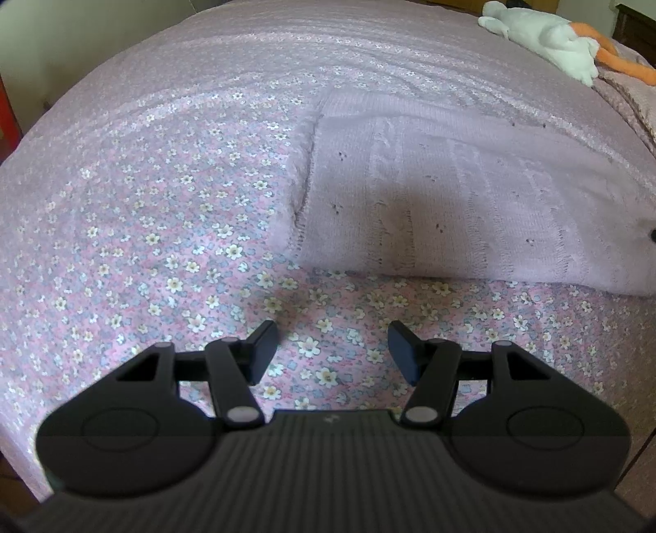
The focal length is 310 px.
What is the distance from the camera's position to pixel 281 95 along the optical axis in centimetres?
32.6

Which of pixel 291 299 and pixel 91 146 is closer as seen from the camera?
pixel 291 299

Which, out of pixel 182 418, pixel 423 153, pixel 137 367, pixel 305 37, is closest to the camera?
pixel 182 418

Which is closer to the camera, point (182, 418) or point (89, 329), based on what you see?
point (182, 418)

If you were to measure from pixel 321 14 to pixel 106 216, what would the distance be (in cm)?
74.1

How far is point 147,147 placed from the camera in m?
0.27

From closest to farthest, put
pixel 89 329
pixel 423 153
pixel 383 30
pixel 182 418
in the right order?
pixel 182 418
pixel 89 329
pixel 423 153
pixel 383 30

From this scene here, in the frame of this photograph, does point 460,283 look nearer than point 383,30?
Yes

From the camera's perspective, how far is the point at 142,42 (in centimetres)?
56.5

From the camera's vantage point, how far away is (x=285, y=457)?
0.154 feet

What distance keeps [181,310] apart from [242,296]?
1.69 inches

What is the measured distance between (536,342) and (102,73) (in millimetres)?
854

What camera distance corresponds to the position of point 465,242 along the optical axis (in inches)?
7.94

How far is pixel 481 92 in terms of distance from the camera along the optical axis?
0.38 m

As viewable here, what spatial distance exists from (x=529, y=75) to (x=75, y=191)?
2.785 feet

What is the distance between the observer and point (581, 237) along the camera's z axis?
21.5 cm

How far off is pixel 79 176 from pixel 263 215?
24.6 cm

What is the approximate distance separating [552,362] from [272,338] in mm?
186

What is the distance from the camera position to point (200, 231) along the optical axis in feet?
0.70

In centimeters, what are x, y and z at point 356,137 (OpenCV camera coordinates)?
(2.2, -10.6, 26.6)

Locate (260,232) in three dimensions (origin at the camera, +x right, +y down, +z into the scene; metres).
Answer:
(-0.051, -0.015, 0.214)

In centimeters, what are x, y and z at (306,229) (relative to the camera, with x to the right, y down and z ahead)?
(-1.7, -1.6, 20.8)

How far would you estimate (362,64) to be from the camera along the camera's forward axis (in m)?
0.40
